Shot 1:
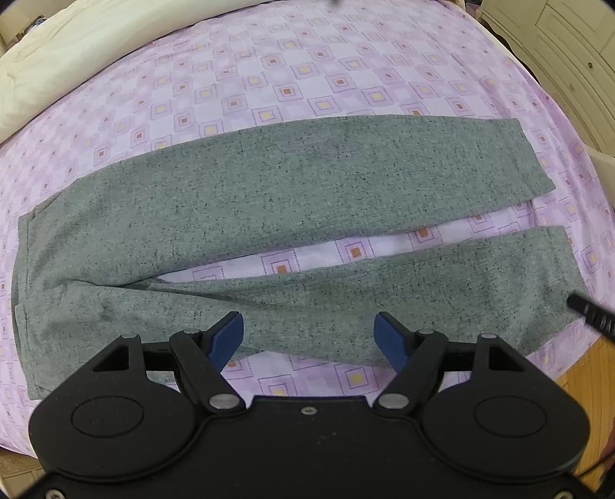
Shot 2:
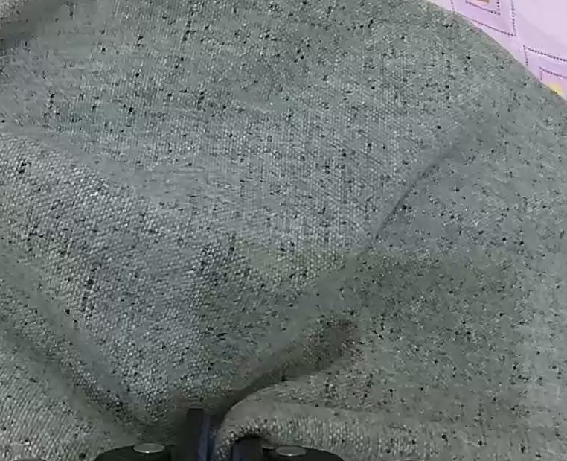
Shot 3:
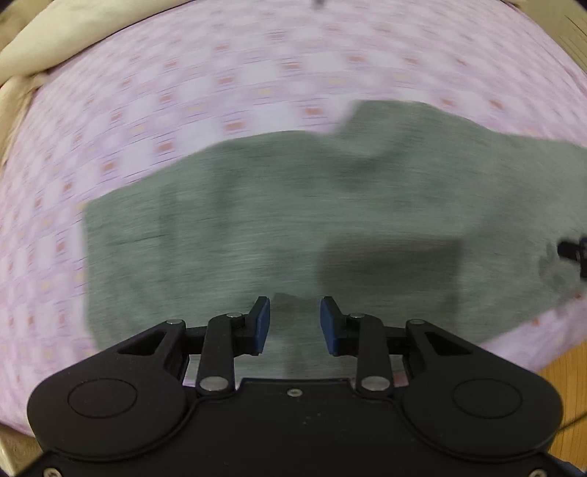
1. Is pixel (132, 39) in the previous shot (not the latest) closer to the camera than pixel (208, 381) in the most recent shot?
No.
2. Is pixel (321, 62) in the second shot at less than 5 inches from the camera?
No.
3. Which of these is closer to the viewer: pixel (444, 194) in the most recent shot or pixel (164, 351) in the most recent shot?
Pixel (164, 351) in the most recent shot.
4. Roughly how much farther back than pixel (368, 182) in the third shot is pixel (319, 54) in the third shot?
1.8 inches.
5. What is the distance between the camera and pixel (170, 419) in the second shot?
5.9 inches.
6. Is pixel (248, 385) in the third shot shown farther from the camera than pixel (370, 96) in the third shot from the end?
No.
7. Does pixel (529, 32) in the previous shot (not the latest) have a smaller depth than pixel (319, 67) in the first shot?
Yes.
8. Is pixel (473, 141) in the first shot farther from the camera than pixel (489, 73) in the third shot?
Yes.
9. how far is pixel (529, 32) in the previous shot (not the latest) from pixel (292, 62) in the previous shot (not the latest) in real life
6.2 inches.
